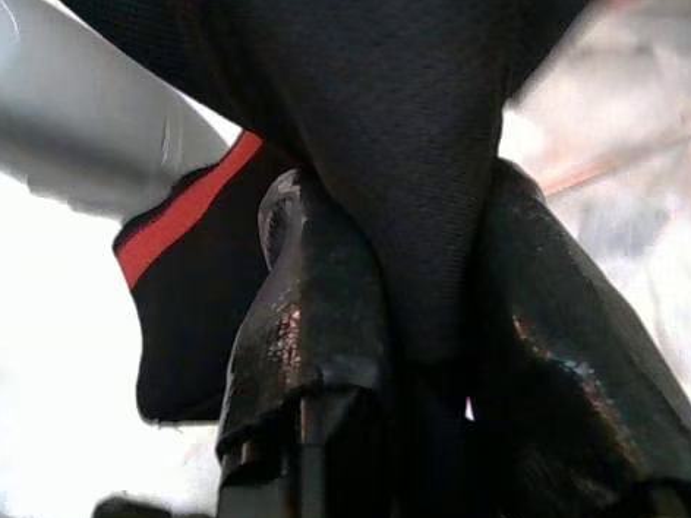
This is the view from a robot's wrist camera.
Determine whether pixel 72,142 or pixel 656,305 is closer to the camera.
Pixel 72,142.

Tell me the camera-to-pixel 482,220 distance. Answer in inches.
2.5 in.

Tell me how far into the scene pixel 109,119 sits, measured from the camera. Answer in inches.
10.4 in.

